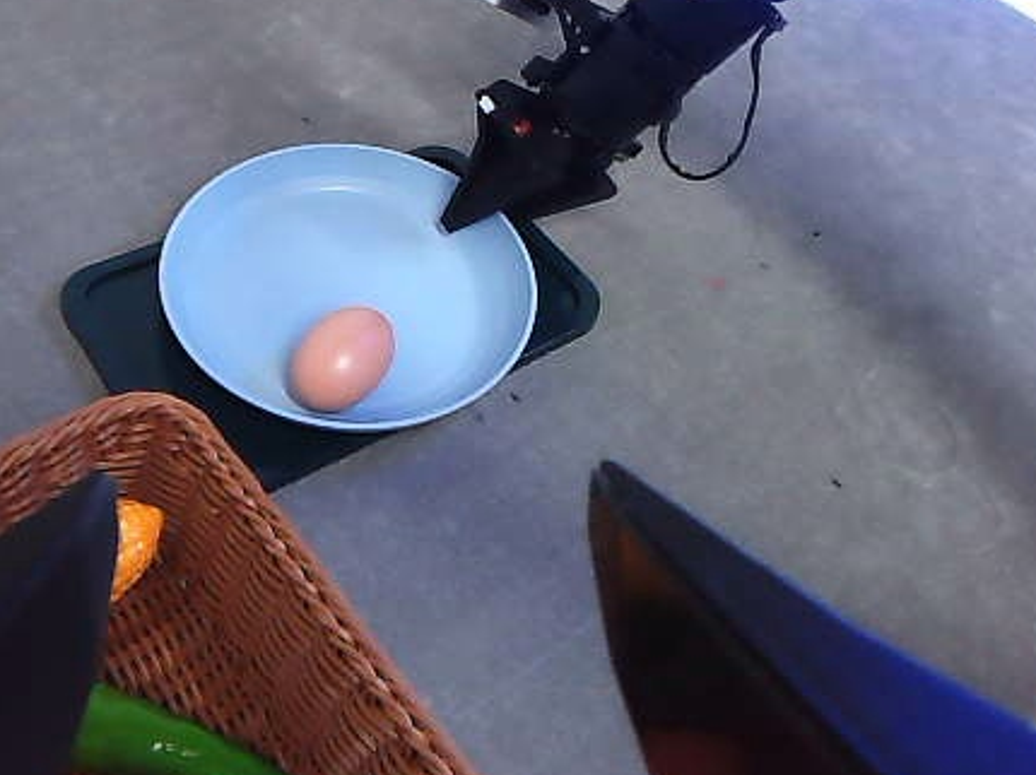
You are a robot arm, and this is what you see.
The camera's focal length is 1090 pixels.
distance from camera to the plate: 25.3 inches
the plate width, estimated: 8.2 inches
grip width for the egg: 2.4 inches
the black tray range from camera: 23.1 inches
